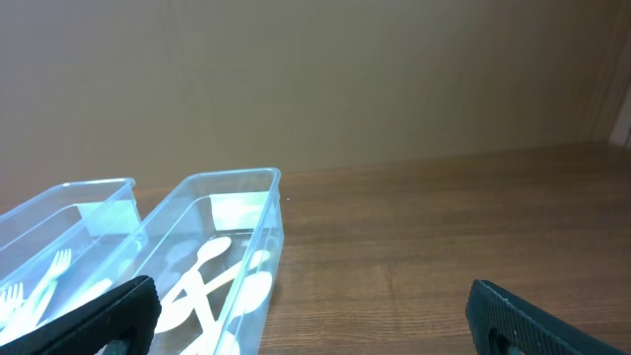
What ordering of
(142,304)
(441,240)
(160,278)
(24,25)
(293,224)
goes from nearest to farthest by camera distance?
1. (142,304)
2. (160,278)
3. (441,240)
4. (293,224)
5. (24,25)

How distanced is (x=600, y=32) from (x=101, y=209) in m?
0.84

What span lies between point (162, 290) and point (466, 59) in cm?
57.5

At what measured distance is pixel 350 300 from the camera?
332 mm

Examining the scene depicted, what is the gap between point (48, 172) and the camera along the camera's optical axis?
64.5cm

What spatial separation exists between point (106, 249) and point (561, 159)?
76.2cm

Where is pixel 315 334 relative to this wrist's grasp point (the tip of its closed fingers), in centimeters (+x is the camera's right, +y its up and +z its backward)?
(0.3, -11.4, -20.5)

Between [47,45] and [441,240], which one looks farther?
[47,45]

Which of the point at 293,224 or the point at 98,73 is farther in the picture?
the point at 98,73

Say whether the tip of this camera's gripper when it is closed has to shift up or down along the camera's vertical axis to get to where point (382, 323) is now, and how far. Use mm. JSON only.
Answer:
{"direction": "down", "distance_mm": 105}

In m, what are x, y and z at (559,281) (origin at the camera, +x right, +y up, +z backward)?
(0.252, -0.107, -0.323)

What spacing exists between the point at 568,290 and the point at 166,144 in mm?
637

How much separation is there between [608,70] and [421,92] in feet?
1.06

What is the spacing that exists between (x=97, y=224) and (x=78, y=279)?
9.8cm

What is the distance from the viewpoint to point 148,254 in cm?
33.6

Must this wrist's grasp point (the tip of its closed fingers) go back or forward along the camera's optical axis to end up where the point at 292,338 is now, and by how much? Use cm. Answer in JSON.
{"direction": "forward", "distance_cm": 20.4}

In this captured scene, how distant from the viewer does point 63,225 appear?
0.45 metres

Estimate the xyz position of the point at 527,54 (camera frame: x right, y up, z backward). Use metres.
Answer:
(0.367, 0.208, -0.540)

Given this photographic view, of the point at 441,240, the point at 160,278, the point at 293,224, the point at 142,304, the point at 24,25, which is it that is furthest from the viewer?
the point at 24,25

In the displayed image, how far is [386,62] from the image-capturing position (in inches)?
21.45

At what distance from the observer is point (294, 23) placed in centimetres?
51.6

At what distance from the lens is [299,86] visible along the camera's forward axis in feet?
1.85

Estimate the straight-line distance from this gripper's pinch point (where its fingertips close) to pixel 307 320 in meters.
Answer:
0.24

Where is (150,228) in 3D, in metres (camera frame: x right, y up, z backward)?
(-0.175, -0.056, -0.343)

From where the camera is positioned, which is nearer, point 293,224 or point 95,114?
point 293,224

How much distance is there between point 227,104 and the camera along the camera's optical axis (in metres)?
0.58

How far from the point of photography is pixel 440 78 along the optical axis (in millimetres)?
557
